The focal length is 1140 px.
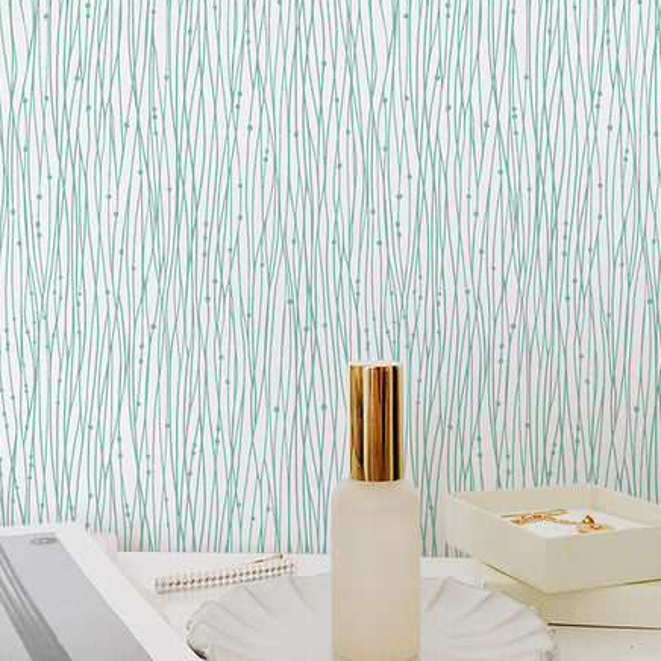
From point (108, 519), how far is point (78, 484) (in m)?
0.04

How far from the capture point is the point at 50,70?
0.99 metres

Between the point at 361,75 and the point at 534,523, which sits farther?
the point at 361,75

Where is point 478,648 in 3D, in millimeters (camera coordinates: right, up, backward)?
(84, -181, -647)

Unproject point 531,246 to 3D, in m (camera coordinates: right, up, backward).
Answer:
(0.17, 0.07, -1.00)

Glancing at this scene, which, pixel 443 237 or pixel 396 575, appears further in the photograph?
pixel 443 237

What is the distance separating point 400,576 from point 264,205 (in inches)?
18.1

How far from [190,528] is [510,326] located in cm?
34

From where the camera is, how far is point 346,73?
992 mm

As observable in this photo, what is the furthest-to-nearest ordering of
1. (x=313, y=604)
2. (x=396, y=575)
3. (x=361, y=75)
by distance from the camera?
(x=361, y=75), (x=313, y=604), (x=396, y=575)

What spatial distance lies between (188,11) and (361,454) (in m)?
0.53

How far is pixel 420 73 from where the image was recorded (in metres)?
0.99

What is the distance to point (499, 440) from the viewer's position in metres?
1.01

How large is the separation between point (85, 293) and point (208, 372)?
0.13 metres

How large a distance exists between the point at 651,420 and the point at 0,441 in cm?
58

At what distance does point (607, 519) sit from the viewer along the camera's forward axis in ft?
2.83

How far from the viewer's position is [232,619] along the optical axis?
0.68 meters

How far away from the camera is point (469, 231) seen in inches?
39.4

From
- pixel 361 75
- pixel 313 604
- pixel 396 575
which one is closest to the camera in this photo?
pixel 396 575

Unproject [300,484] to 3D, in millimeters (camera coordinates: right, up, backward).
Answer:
(-27, -138, -1014)

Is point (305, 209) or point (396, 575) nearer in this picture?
point (396, 575)

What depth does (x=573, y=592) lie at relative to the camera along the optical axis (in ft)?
2.44

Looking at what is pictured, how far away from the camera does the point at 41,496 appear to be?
1.01 m
